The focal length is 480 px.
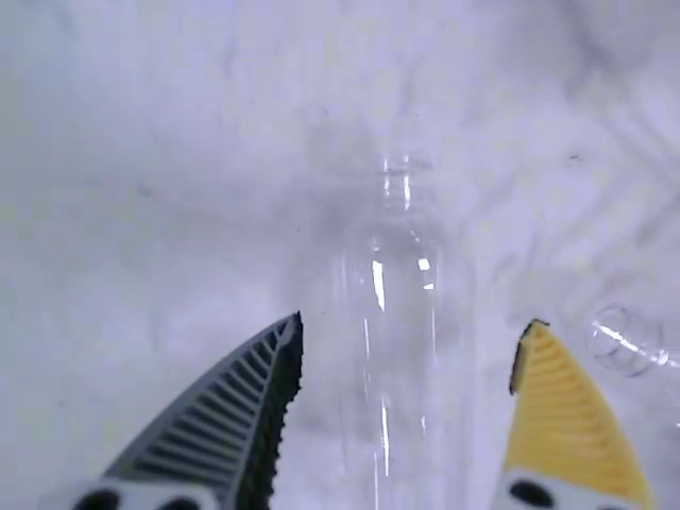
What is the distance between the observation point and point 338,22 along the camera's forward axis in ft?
0.47

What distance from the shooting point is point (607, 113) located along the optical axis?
0.15 metres

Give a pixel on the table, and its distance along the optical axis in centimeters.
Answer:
(128, 159), 15.1 centimeters

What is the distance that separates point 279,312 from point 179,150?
2.43 inches

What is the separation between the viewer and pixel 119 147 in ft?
0.49

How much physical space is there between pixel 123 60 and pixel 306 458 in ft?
0.48

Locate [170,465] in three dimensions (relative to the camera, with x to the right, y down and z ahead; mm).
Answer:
(-29, 35, 81)

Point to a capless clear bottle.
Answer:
[389, 267]

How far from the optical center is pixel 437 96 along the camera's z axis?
0.481ft

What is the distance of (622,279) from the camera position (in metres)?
0.16

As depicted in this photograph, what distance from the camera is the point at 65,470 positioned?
0.18m

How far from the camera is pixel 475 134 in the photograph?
149 mm

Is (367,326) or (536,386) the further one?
(367,326)

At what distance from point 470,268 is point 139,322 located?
11.3 centimetres

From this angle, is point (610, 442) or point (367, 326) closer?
point (610, 442)

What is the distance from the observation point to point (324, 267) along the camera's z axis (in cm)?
16.0

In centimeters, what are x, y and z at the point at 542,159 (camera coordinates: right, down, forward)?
(6.3, -3.0, 15.1)

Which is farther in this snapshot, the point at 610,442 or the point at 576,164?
the point at 576,164

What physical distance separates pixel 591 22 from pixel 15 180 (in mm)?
182
